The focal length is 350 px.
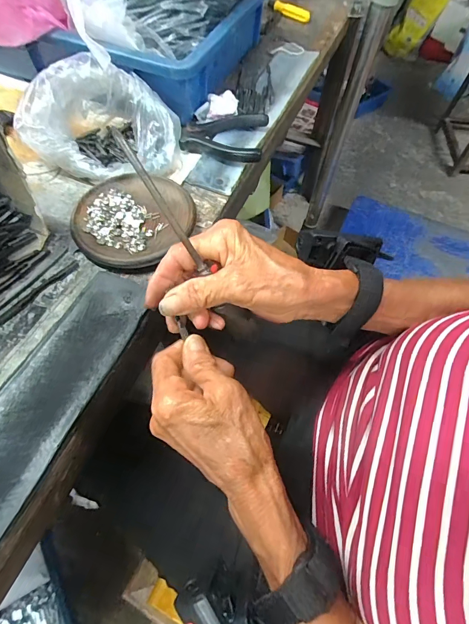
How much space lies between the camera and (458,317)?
25.6 cm

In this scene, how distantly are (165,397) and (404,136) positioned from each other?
1693mm

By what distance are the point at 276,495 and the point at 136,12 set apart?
1.633 feet

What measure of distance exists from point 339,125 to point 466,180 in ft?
1.783

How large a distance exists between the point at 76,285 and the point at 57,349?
6.6cm

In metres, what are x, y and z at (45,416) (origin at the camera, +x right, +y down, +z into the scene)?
(-0.127, 0.071, 0.235)

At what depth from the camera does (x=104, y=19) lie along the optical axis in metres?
0.362

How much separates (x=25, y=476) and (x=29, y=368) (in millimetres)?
74

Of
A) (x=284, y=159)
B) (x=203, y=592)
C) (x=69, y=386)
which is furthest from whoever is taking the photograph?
(x=284, y=159)

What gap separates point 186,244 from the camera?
0.235 m

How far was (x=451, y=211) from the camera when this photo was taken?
1.286m

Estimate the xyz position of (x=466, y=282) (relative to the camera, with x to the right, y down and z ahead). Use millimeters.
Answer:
(196, -25, 294)

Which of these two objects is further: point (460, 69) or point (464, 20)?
point (464, 20)

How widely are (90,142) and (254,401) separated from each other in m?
0.359

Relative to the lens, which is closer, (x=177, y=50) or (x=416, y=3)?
(x=177, y=50)

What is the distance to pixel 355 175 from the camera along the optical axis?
1365mm

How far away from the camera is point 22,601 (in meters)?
0.643

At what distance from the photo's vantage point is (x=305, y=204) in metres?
1.278

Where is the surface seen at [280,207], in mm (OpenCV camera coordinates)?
(165, -377, 1262)

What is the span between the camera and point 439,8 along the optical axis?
5.492 feet

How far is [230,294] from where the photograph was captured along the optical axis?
8.93 inches

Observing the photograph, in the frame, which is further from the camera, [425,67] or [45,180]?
[425,67]

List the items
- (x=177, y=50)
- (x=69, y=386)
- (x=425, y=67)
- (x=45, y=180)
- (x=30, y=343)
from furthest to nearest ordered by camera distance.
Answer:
(x=425, y=67)
(x=177, y=50)
(x=45, y=180)
(x=30, y=343)
(x=69, y=386)
